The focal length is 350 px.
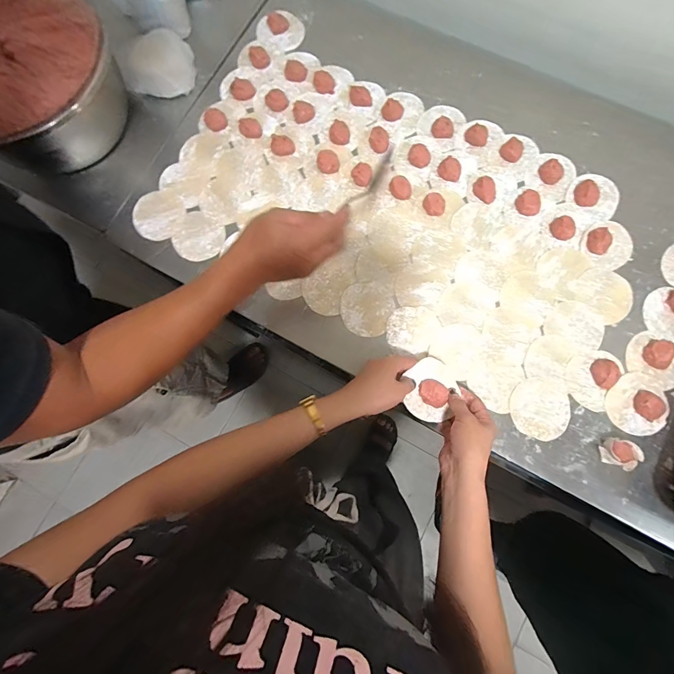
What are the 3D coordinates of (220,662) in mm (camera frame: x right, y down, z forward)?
(-50, 141, 153)

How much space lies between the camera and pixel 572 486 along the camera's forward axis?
480 mm

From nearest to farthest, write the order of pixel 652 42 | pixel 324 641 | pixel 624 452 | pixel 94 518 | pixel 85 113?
pixel 324 641 < pixel 94 518 < pixel 624 452 < pixel 85 113 < pixel 652 42

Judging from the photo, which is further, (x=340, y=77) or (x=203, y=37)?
(x=203, y=37)

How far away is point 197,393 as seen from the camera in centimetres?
82.5

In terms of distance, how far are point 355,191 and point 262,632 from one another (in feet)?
1.800

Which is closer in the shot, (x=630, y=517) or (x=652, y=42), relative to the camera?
(x=630, y=517)

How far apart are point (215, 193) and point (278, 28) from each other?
0.323 meters

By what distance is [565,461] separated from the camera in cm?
48.3

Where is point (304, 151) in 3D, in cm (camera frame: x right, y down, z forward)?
(-5.3, -30.3, 57.6)

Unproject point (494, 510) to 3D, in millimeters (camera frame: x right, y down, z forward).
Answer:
(510, 562, 1144)

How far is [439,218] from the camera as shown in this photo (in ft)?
1.801

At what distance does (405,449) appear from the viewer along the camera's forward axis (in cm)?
120.0

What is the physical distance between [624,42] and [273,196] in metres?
0.659

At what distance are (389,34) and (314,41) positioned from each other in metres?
0.131

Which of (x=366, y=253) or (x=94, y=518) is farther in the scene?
(x=366, y=253)

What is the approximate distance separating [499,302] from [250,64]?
572 mm

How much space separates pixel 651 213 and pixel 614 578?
1.811 ft

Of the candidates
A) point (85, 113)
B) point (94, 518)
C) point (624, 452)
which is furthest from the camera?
point (85, 113)

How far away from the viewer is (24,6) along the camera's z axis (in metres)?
0.442

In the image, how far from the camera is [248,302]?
0.522 metres

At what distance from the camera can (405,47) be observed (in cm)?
61.0

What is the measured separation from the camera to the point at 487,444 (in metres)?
0.400
